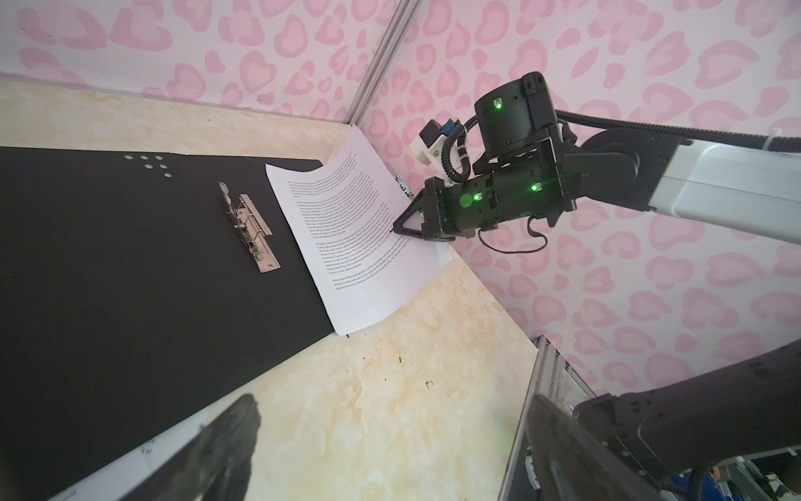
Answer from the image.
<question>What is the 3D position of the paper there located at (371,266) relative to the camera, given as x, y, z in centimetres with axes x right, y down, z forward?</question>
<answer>(-2.9, 2.4, 42.3)</answer>
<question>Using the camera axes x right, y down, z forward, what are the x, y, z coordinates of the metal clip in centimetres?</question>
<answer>(-18.7, -3.9, 36.6)</answer>
